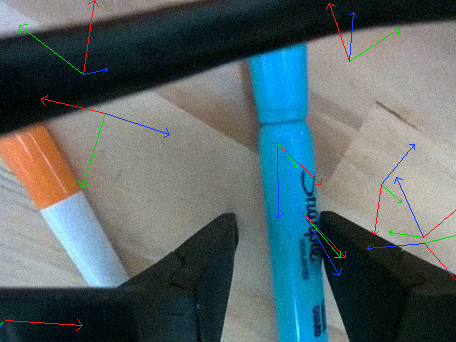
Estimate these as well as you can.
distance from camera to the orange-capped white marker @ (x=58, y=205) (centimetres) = 9
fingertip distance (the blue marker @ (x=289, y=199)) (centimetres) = 2
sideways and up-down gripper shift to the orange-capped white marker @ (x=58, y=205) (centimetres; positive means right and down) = (-7, -1)
